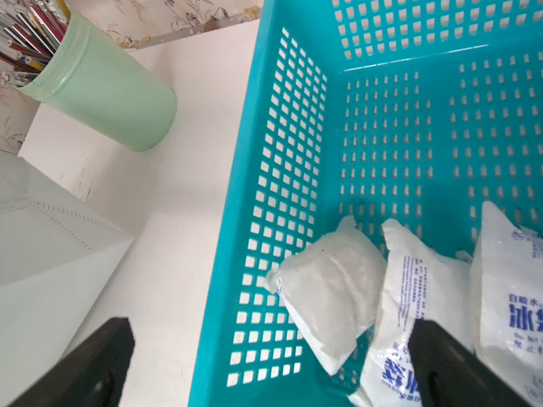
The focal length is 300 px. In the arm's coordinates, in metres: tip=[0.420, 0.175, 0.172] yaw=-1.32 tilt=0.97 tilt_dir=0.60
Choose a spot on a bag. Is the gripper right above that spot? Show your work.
Bag: at (531, 317)
Where the gripper would land: (345, 323)
Offset right in the image ≈ 0.095 m
Offset up in the image ≈ 0.004 m
Image right, in the arm's axes = (cos(yaw), sin(yaw)) = (cos(-1.32), sin(-1.32)) = (0.248, -0.969)
Image up, in the arm's axes = (-sin(yaw), cos(yaw)) = (0.969, 0.248)
Move = offset right × image right + offset up × image up = 0.095 × (0.248, -0.969) + 0.004 × (0.969, 0.248) = (0.027, -0.091) m
Goal = tip + move = (0.420, 0.175) + (0.027, -0.091) = (0.447, 0.084) m
Length of the move = √(0.027² + (-0.091)²) = 0.095 m
Lined up (within 0.02 m)? 0.095 ≥ 0.02, so no
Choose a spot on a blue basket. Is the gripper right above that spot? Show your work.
Blue basket: at (469, 67)
Where the gripper would land: (345, 323)
Offset right in the image ≈ 0.115 m
Offset up in the image ≈ 0.188 m
Image right, in the arm's axes = (cos(yaw), sin(yaw)) = (cos(-1.32), sin(-1.32)) = (0.248, -0.969)
Image up, in the arm's axes = (-sin(yaw), cos(yaw)) = (0.969, 0.248)
Move = offset right × image right + offset up × image up = 0.115 × (0.248, -0.969) + 0.188 × (0.969, 0.248) = (0.211, -0.065) m
Goal = tip + move = (0.420, 0.175) + (0.211, -0.065) = (0.631, 0.110) m
Length of the move = √(0.211² + (-0.065)²) = 0.221 m
Lined up (within 0.02 m)? 0.221 ≥ 0.02, so no
